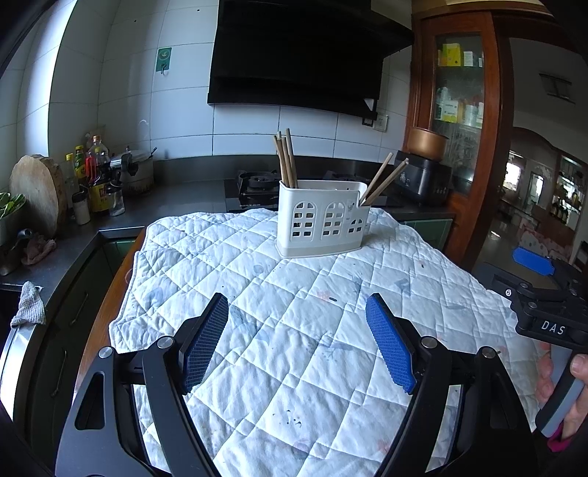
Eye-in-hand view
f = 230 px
Judging from the image, how far is point [232, 124] from point [247, 155] (inches)?

7.1 inches

Judging from the image, how far is point [233, 344] from point [436, 114] (inches)?

60.8 inches

Judging from the image, how far is point [263, 346] from point [123, 225] (inches)?

23.8 inches

Report the depth value at point [398, 370]. (in inches)

2.7 inches

What's the depth of point [233, 344] in this frame (inches)?

10.2 inches

Distance of point [232, 124] from the lens (inches)?

38.7 inches

